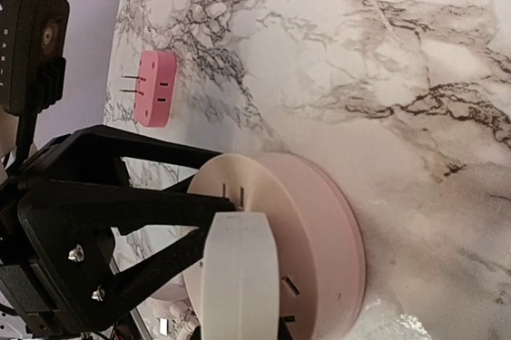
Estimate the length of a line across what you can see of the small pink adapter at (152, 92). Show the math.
True size: about 6.1 cm
Endpoints: (148, 126), (159, 51)
Size in the image = sqrt((159 - 148)^2 + (126 - 51)^2) = 76 px
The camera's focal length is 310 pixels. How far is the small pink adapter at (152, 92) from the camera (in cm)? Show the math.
Distance from the camera = focal length * true size / size in the image = 310 * 6.1 / 76 = 24.9 cm
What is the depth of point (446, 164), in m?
0.082
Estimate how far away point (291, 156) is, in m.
0.130
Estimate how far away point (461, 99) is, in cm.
7.5
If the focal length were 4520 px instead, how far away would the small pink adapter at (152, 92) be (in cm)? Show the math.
Distance from the camera = focal length * true size / size in the image = 4520 * 6.1 / 76 = 362.8 cm
